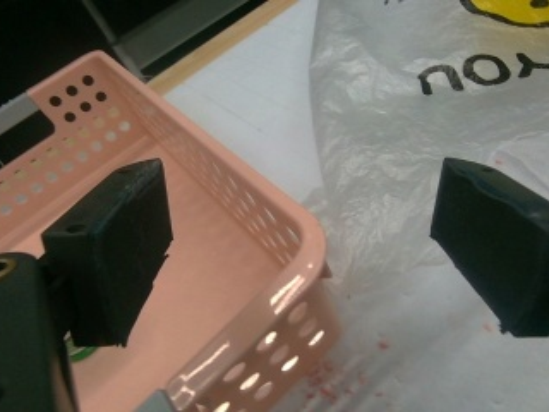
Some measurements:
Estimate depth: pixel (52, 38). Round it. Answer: Approx. 56in
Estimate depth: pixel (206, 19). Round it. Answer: Approx. 66in
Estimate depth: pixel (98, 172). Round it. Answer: Approx. 13in
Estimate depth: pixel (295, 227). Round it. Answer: Approx. 5in
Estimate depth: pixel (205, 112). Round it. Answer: Approx. 14in
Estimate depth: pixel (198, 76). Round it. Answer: Approx. 16in
